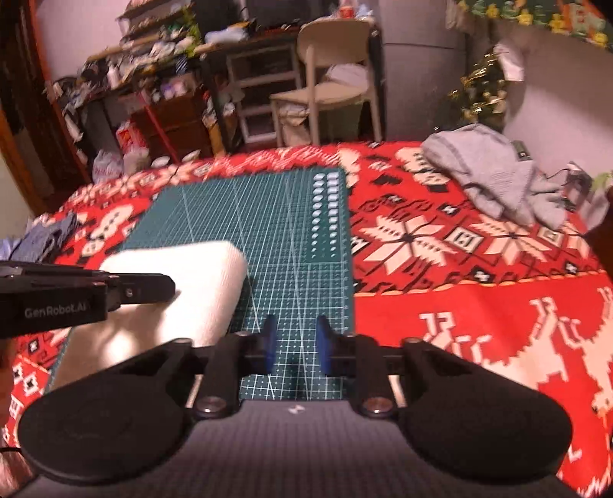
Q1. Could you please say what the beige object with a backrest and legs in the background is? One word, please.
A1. Chair

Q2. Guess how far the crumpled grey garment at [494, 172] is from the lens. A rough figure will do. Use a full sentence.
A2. The estimated depth of the crumpled grey garment at [494, 172] from the camera is 27 cm.

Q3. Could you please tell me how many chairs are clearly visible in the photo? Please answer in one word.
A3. One

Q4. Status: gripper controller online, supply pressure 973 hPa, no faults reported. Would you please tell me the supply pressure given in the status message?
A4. It is 973 hPa.

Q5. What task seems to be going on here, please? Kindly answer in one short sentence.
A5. A gripper seems to be getting ready to handle a white item lying on a green mat.

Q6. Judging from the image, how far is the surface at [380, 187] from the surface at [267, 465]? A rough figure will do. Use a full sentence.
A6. The vector from the surface at [380, 187] to the surface at [267, 465] has a length of 35 cm.

